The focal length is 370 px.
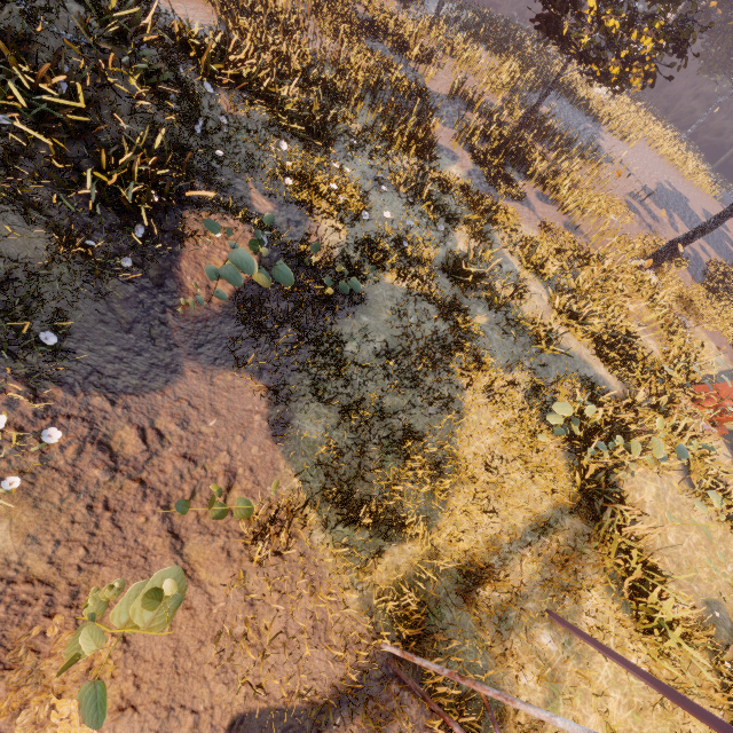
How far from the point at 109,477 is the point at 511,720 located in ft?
24.9

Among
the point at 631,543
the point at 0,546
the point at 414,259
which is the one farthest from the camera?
the point at 414,259

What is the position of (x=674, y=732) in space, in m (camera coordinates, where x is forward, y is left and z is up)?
(6.24, -5.24, -6.23)

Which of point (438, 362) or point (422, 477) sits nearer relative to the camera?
point (422, 477)

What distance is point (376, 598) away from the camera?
5996 millimetres

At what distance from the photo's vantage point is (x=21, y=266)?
5664 mm

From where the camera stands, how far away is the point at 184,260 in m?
8.29

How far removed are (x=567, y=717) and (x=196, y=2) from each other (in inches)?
1092

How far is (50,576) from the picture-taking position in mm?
4715

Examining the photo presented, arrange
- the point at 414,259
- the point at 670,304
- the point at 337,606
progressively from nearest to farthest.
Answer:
the point at 337,606, the point at 414,259, the point at 670,304

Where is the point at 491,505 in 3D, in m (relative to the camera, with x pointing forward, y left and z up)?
(8.33, -2.85, -3.16)

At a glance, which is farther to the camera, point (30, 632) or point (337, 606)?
point (337, 606)

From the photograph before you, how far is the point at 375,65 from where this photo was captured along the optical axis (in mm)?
19906

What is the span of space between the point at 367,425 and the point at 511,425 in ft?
12.2

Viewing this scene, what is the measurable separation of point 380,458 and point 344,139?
12326mm

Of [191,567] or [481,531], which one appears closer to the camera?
[191,567]

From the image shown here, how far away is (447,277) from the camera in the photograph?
12172mm

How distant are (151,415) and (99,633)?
3.63 metres

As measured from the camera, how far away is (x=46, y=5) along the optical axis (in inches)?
253

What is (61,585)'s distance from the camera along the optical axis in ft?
15.6

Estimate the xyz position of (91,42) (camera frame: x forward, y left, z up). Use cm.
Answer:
(658, 495, 581)

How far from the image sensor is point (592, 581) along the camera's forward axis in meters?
7.49

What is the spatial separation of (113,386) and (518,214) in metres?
17.3
